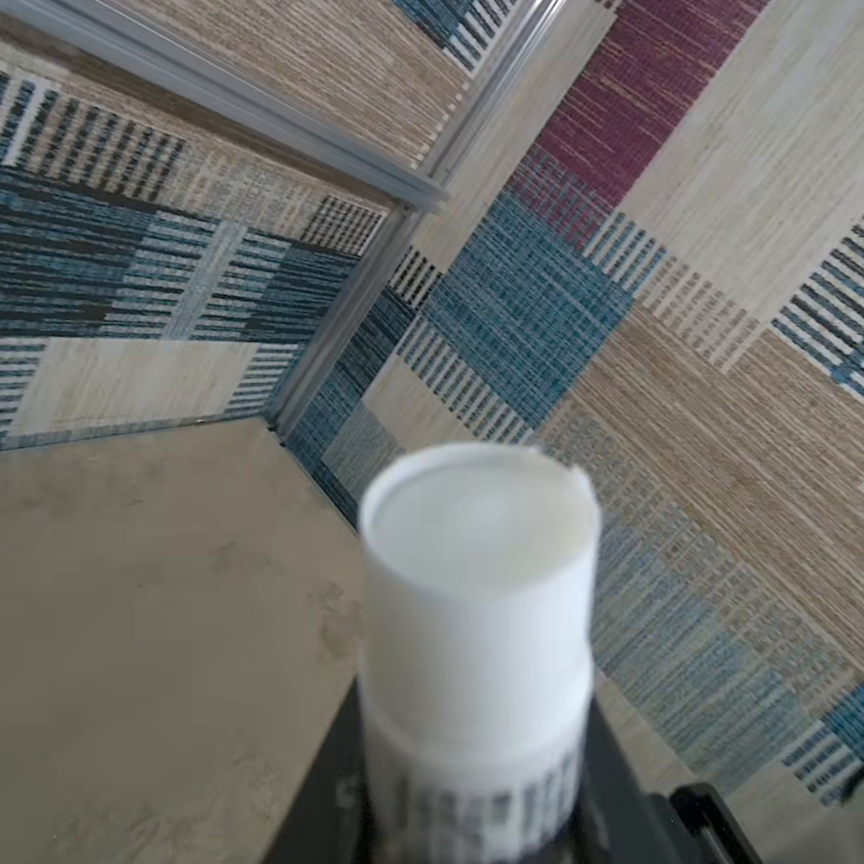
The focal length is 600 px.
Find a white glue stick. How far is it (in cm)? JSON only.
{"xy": [491, 811], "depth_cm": 5.9}
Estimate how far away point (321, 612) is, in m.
0.635
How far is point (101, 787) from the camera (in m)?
0.401
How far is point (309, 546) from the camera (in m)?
0.701
